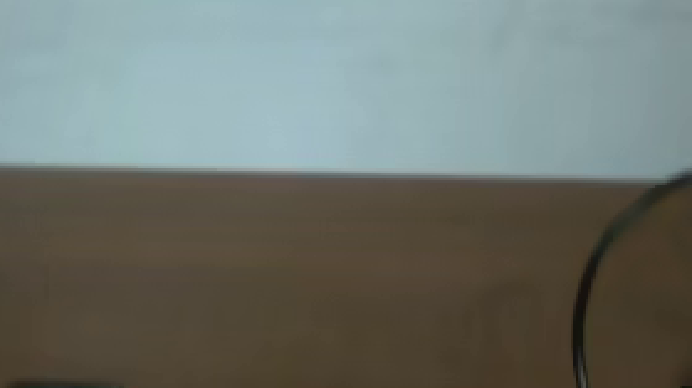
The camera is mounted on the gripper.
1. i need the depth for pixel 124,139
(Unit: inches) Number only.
27.5
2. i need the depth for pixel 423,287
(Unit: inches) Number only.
21.0
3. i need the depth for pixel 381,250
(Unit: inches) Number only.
22.6
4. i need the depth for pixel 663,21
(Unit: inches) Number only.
23.1
